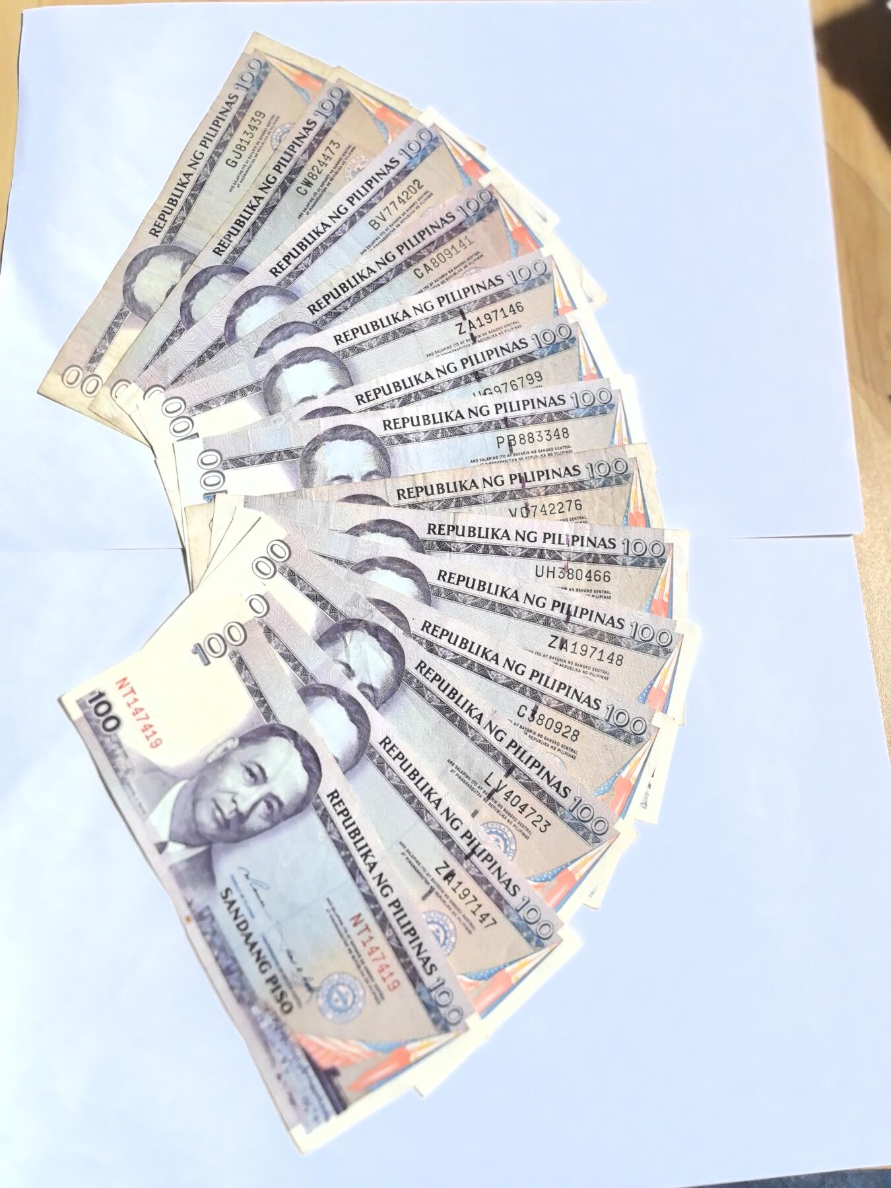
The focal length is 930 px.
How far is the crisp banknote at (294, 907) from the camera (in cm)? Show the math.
Opposite edges: (147, 650), (394, 1099)
Real size ≈ 16.2 cm
Size in the image = √((394 − 147)² + (1099 − 650)²) = 512 px
Depth = focal length × real size ÷ size in the image = 930 × 16.2 ÷ 512 = 29.4 cm
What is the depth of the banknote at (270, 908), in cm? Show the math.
Opposite edges: (147, 651), (394, 1100)
Real size ≈ 16.2 cm
Size in the image = √((394 − 147)² + (1100 − 651)²) = 512 px
Depth = focal length × real size ÷ size in the image = 930 × 16.2 ÷ 512 = 29.4 cm
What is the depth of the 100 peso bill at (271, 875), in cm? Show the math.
Opposite edges: (154, 648), (394, 1098)
Real size ≈ 16.1 cm
Size in the image = √((394 − 154)² + (1098 − 648)²) = 510 px
Depth = focal length × real size ÷ size in the image = 930 × 16.1 ÷ 510 = 29.4 cm
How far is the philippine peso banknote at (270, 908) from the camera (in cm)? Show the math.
Opposite edges: (147, 651), (393, 1100)
Real size ≈ 16.2 cm
Size in the image = √((393 − 147)² + (1100 − 651)²) = 512 px
Depth = focal length × real size ÷ size in the image = 930 × 16.2 ÷ 512 = 29.4 cm
